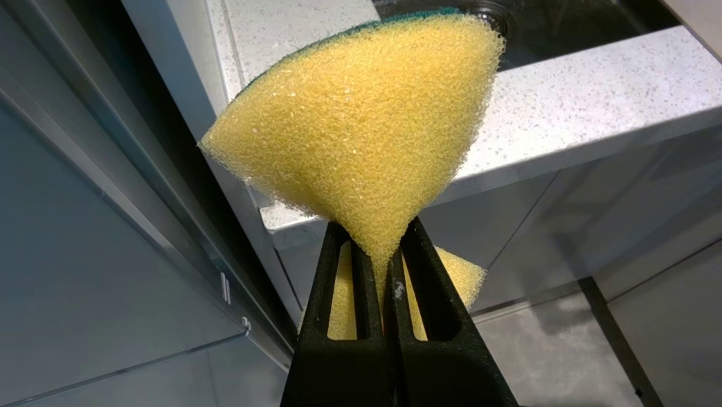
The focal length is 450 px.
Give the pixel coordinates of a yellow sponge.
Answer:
[362, 124]

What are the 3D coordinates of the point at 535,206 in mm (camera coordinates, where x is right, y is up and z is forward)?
(204, -5, 537)

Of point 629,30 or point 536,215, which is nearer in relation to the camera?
point 536,215

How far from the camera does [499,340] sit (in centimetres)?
99.8

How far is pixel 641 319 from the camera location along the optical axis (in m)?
0.963

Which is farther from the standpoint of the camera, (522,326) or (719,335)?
(522,326)

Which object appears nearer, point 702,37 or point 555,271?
point 702,37

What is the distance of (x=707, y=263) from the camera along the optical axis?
780mm

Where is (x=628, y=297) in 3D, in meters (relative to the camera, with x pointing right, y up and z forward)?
(0.572, -0.201, 0.981)

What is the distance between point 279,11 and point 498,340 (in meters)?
0.821

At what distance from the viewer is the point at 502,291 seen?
90.3cm

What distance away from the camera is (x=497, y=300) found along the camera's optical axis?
95.5 cm

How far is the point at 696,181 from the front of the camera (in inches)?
25.18

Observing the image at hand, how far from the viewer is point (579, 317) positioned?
40.34 inches

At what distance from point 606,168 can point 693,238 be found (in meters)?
0.437

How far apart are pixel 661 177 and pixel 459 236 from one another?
0.264m

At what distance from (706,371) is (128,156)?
103.1 centimetres

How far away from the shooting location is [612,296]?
40.24 inches
